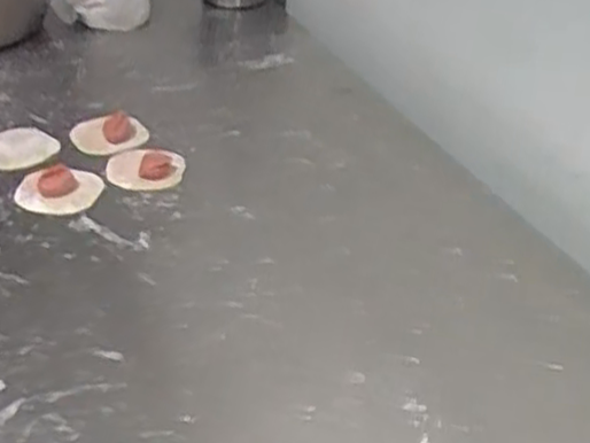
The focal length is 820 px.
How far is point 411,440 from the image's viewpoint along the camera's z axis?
0.61m

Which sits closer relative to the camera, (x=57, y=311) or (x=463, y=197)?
(x=57, y=311)

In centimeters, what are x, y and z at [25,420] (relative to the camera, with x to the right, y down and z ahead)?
(-20.2, 15.1, 63.5)

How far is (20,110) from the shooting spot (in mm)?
1031

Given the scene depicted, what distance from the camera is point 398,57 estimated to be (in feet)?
3.91

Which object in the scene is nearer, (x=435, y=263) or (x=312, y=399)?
(x=312, y=399)

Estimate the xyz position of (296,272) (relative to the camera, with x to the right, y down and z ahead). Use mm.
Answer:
(2, 49, 788)

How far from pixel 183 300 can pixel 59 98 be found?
42.8 cm

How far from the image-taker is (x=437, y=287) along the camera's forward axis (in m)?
0.77

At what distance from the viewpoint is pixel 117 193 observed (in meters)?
0.89

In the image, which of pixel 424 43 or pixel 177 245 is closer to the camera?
pixel 177 245

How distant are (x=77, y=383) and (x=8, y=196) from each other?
0.925ft

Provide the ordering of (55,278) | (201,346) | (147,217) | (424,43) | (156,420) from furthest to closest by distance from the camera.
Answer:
(424,43) > (147,217) > (55,278) > (201,346) > (156,420)

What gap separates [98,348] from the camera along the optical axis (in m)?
0.69

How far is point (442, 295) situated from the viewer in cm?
75.9

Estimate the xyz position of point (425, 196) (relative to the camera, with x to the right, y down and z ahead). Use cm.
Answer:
(14.7, -2.8, 91.6)

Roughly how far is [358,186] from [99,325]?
32.7 cm

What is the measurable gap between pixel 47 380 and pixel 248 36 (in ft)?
2.70

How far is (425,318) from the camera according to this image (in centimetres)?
72.8

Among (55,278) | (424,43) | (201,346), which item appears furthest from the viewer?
(424,43)

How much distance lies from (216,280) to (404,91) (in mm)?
579

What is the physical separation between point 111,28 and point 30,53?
12.3cm

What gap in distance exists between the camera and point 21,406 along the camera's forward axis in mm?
646
